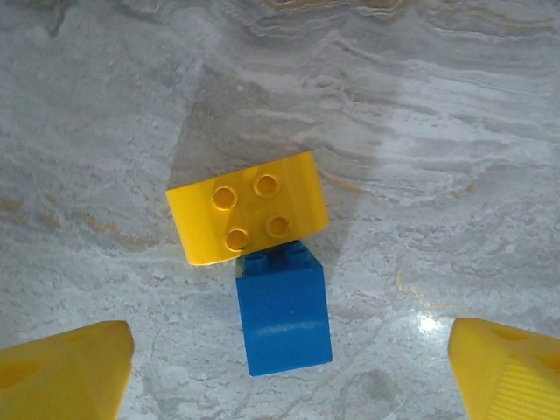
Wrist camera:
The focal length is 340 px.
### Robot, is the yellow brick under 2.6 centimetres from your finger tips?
No

